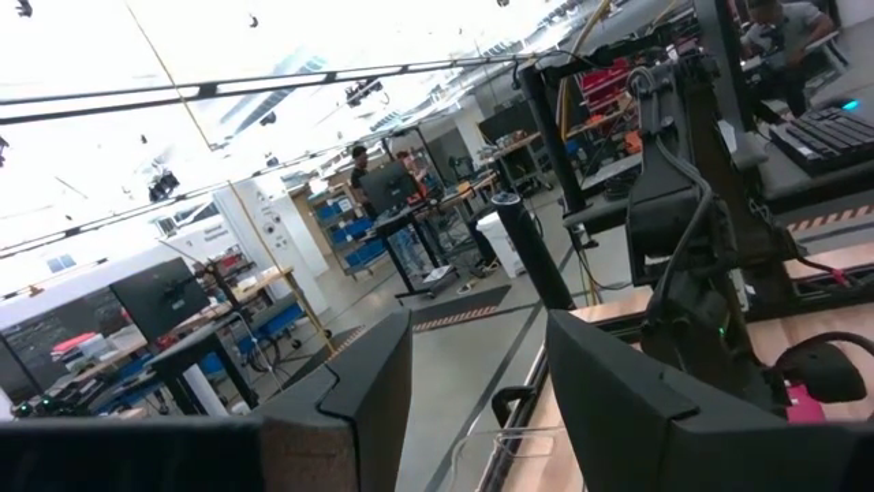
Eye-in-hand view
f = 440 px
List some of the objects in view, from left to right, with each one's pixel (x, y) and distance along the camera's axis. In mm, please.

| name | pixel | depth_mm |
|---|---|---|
| black computer monitor | [157, 298] | 2801 |
| blue storage bin | [210, 364] | 3785 |
| standing desk | [385, 226] | 4691 |
| black computer monitor | [389, 186] | 4626 |
| white trash bin | [490, 226] | 3964 |
| black computer monitor | [516, 116] | 5927 |
| black keyboard | [830, 140] | 905 |

